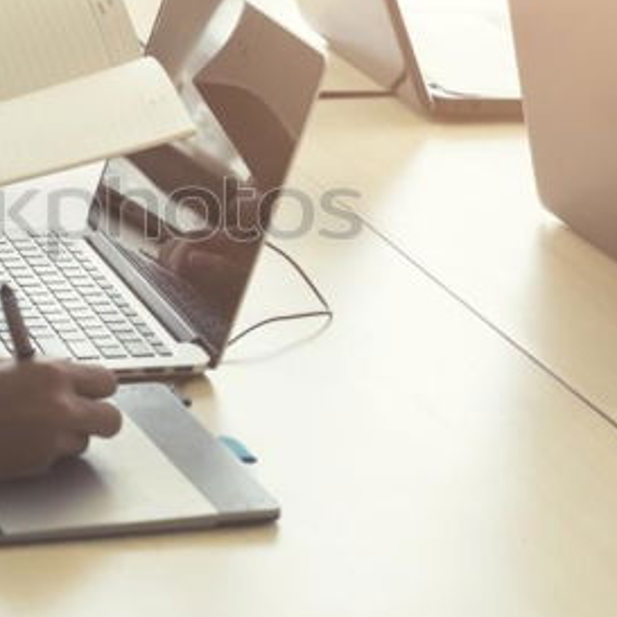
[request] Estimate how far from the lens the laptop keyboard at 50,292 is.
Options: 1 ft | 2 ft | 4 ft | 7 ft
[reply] 7 ft
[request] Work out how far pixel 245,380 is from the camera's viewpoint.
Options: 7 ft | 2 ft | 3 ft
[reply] 7 ft
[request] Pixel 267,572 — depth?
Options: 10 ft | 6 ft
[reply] 6 ft
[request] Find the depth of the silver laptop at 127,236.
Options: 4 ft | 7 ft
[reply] 7 ft
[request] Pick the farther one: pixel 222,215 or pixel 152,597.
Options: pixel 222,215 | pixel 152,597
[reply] pixel 222,215
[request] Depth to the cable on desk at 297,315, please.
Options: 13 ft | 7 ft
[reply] 7 ft
